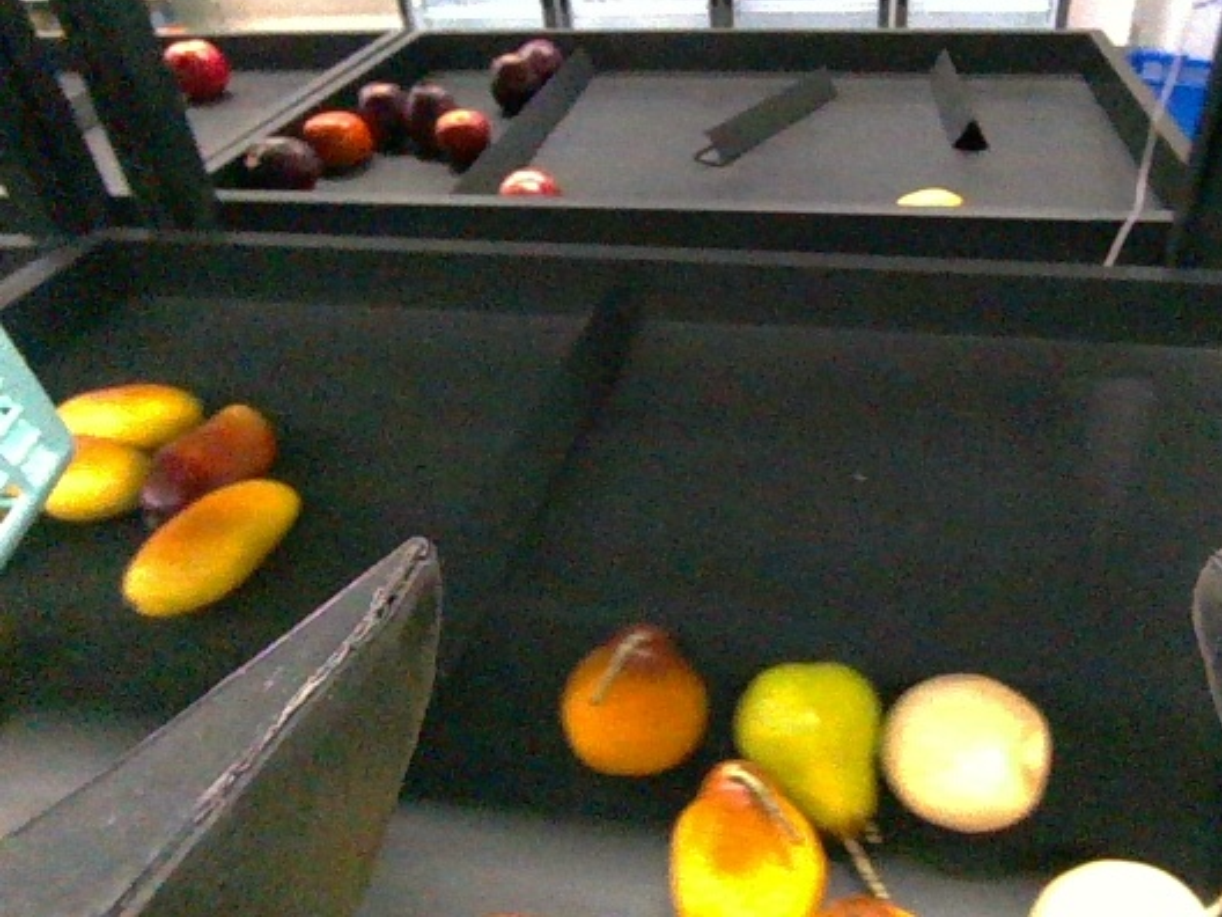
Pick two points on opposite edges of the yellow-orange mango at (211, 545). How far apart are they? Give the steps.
True size ≈ 6.4 cm
Edges: (179, 514), (245, 579)
Size in the image = √((245 - 179)² + (579 - 514)²) = 93 px
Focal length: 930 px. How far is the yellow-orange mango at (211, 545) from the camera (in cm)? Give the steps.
Distance from the camera = focal length × true size / size in the image = 930 × 6.4 / 93 = 64.0 cm
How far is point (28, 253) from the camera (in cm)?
103.1
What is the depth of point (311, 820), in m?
0.07
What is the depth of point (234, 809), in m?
0.07
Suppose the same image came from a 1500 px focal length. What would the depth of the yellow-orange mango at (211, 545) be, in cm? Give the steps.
Distance from the camera = focal length × true size / size in the image = 1500 × 6.4 / 93 = 103.2 cm
